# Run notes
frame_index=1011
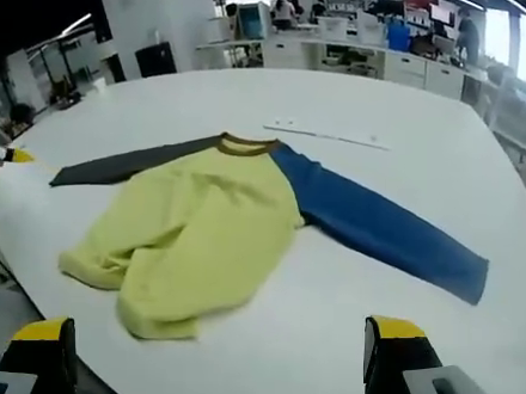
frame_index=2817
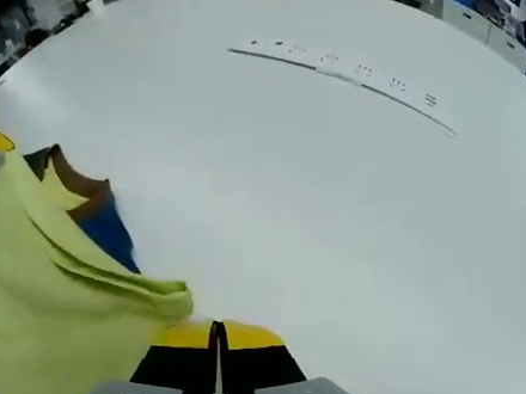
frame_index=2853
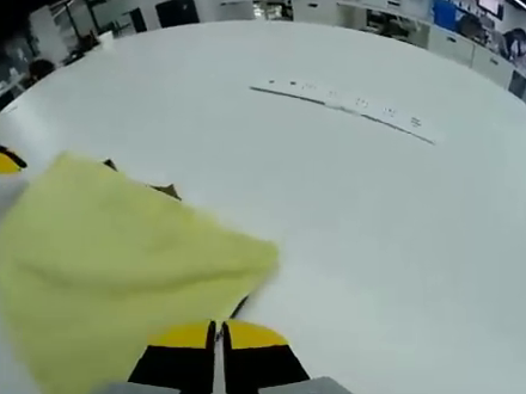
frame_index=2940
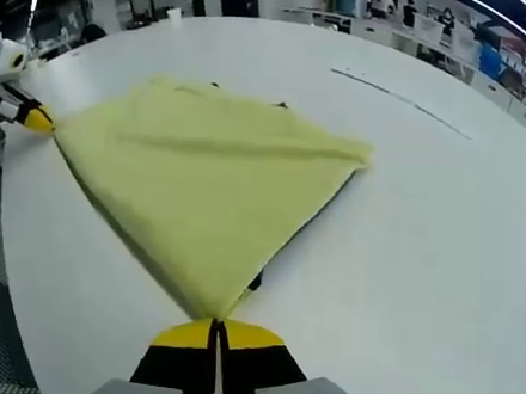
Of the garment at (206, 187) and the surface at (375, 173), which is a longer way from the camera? Looks like the surface at (375, 173).
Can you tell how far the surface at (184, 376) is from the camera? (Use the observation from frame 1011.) 198 millimetres, roughly.
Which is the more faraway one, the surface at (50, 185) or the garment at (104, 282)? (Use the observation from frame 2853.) The farther one is the surface at (50, 185).
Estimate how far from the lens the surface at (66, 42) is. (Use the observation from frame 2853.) Its depth is about 3735 millimetres.
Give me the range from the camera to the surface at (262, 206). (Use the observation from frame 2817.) 165 millimetres from the camera.
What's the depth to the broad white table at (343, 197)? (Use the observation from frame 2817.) The broad white table at (343, 197) sits about 165 millimetres away.
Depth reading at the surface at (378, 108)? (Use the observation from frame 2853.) The depth is 327 millimetres.
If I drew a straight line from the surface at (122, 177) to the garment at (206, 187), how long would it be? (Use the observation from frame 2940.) About 82 millimetres, straight-line.
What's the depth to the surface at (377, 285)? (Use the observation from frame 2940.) It's about 146 millimetres away.
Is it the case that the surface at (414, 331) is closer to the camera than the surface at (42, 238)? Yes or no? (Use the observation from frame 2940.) yes
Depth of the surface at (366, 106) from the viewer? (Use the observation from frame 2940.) Around 329 millimetres.
